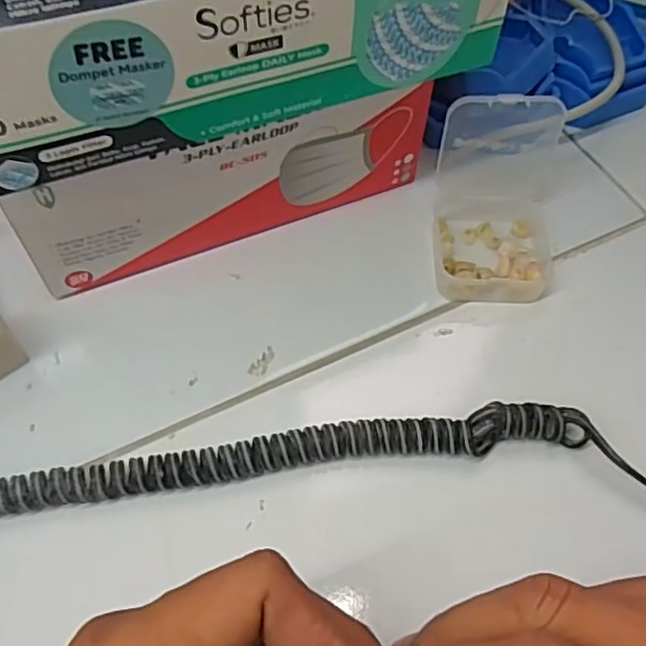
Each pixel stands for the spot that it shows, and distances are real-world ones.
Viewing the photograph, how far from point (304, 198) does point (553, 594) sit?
0.22 meters

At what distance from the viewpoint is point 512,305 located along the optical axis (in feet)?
1.06

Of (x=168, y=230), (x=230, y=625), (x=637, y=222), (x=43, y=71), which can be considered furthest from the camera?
(x=637, y=222)

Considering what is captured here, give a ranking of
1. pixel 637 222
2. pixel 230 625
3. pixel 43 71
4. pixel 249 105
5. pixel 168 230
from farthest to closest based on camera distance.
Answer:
pixel 637 222, pixel 168 230, pixel 249 105, pixel 43 71, pixel 230 625

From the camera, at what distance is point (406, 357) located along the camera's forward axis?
306mm

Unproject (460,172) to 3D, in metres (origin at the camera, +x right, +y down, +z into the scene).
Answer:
(0.077, -0.084, 0.361)

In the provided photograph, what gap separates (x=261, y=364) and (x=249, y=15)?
15.0 centimetres

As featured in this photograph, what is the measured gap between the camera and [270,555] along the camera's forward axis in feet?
0.64

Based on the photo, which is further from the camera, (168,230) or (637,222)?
(637,222)

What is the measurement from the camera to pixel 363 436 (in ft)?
0.92

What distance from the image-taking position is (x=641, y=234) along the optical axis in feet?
1.14

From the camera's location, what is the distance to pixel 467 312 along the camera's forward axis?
32.1cm

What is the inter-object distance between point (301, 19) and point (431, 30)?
5.8cm

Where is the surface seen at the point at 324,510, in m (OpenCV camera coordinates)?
(0.001, 0.076, 0.266)

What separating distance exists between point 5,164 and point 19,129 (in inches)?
0.63

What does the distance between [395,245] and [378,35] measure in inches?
5.34

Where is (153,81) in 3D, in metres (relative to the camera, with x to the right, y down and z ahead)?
(-0.058, -0.082, 0.222)

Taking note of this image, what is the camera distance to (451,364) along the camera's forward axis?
0.31m

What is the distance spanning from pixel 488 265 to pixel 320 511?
0.489 feet

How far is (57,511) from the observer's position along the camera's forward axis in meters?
0.27

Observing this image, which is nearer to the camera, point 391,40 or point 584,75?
point 391,40

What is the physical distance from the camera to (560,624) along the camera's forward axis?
0.17 meters

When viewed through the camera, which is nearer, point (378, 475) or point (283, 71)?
point (283, 71)
